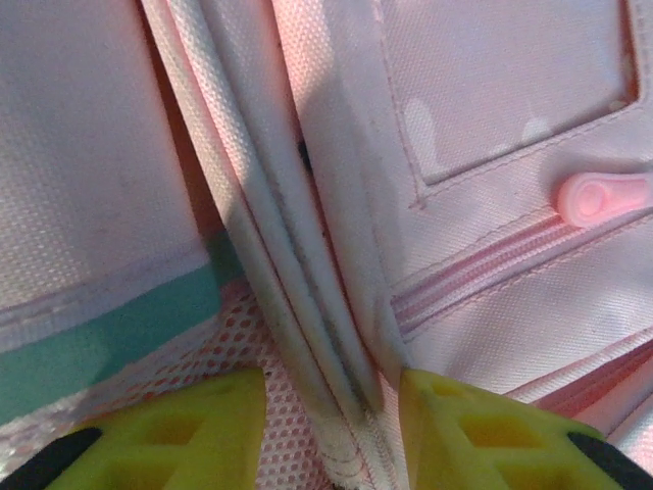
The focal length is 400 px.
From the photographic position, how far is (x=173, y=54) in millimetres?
65

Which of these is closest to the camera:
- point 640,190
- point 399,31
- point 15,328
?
point 15,328

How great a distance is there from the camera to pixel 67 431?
6.8 centimetres

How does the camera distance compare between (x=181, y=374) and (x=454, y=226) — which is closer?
(x=181, y=374)

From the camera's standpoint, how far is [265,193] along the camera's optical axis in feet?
0.25

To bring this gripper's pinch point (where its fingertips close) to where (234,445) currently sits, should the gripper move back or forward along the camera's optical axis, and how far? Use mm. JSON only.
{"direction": "back", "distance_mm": 27}

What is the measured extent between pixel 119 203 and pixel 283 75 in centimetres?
3.9

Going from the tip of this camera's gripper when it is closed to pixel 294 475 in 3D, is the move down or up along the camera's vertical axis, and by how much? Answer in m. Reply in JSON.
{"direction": "down", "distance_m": 0.021}

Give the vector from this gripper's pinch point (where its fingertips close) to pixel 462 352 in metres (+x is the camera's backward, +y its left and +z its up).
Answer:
(-0.011, -0.035, 0.006)

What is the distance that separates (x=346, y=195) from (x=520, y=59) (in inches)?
2.28

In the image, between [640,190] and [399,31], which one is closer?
[399,31]

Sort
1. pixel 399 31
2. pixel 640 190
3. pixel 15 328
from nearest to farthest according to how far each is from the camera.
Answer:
pixel 15 328, pixel 399 31, pixel 640 190

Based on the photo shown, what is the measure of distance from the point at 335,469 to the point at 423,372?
0.04m

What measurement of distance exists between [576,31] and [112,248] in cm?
12.0

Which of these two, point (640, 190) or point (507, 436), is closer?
point (507, 436)

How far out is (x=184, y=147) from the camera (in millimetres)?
76

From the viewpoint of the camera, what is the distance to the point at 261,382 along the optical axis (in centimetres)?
8.6

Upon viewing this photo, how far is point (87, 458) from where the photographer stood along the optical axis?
0.06 m

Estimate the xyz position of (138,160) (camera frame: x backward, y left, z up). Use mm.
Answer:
(-69, 33, 15)

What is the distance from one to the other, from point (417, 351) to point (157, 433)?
6.0 centimetres

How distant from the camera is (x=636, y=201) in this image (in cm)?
10.9

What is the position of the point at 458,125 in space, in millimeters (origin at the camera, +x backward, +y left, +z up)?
(-96, -32, 29)

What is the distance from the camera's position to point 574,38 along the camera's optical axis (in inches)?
3.99

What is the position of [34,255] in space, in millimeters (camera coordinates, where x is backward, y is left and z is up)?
(-61, 45, -2)

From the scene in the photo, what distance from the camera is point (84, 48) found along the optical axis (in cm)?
6.2

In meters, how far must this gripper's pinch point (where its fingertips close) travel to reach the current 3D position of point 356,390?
0.007

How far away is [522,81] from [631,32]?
3.3 centimetres
